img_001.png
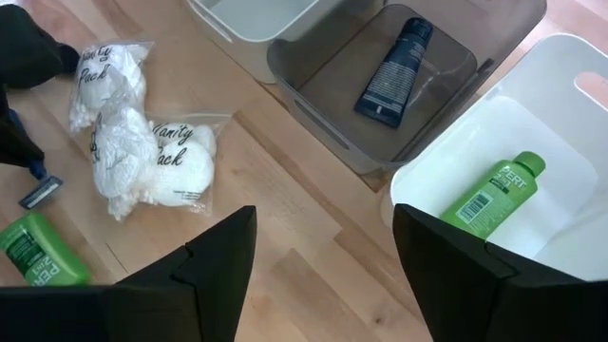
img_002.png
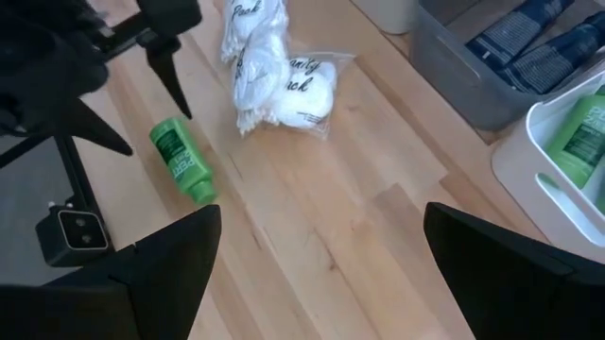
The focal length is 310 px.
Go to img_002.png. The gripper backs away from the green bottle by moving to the right.
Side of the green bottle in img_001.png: right.
